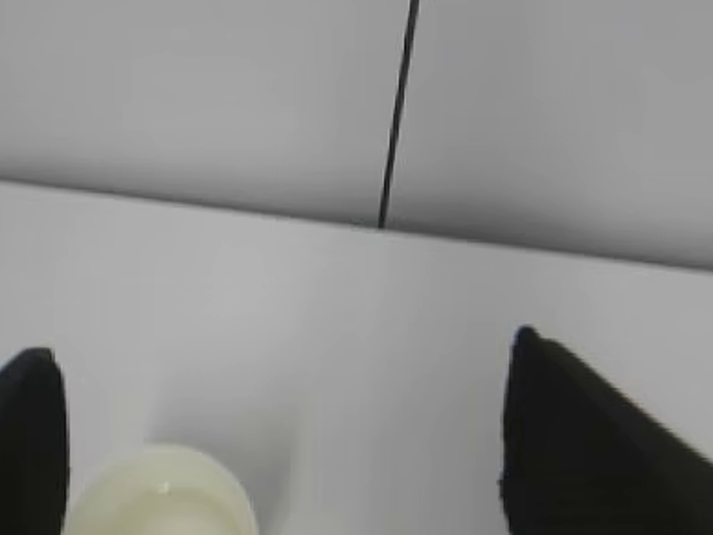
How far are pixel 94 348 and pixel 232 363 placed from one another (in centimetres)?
7.1

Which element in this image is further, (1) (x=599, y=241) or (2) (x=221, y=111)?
(1) (x=599, y=241)

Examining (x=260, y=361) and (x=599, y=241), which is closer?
(x=260, y=361)

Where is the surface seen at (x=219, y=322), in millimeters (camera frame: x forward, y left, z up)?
(465, 71, -29)

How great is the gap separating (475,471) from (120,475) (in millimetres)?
163

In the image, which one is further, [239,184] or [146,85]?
[239,184]

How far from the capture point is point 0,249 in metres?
0.48

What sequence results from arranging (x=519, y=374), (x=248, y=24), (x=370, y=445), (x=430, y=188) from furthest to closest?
(x=430, y=188) → (x=370, y=445) → (x=248, y=24) → (x=519, y=374)

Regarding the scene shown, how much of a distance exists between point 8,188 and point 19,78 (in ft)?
0.26

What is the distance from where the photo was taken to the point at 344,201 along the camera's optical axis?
0.51 meters

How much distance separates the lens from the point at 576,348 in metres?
0.47

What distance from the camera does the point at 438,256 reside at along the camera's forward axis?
49.3cm

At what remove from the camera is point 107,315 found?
464mm

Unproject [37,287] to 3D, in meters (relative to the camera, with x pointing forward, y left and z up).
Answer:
(0.470, 0.169, -0.011)

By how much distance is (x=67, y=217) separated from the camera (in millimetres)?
492

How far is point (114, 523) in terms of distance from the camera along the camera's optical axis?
1.304 feet

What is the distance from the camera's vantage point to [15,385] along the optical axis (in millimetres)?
105

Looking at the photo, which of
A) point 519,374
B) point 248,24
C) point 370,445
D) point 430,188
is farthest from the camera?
point 430,188

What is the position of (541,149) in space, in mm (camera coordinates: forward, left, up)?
(456, -92, 59)

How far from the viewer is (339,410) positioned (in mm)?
446

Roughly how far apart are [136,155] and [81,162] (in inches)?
1.43

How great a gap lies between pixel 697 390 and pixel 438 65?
206mm

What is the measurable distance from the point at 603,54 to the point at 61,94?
265mm
